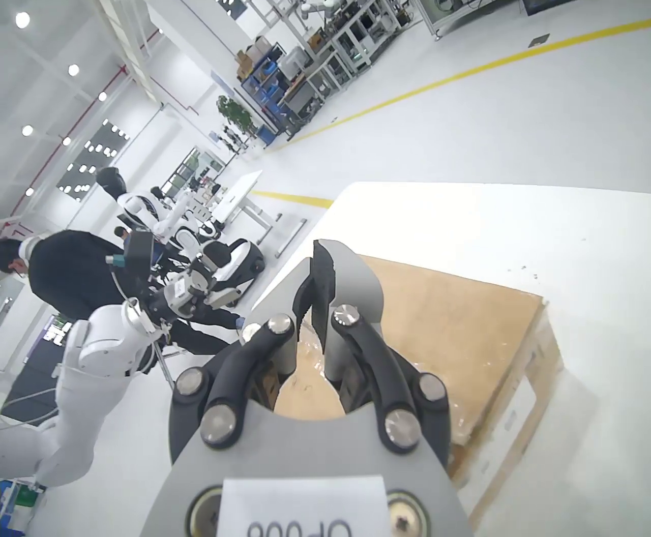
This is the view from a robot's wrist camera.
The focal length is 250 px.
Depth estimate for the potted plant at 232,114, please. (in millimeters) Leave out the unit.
6020
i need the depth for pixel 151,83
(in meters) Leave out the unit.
5.965
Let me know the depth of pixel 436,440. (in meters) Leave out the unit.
0.061
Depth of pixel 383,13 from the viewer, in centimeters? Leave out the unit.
391.3
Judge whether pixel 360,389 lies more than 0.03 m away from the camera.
yep
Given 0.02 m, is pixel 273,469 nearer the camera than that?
nope
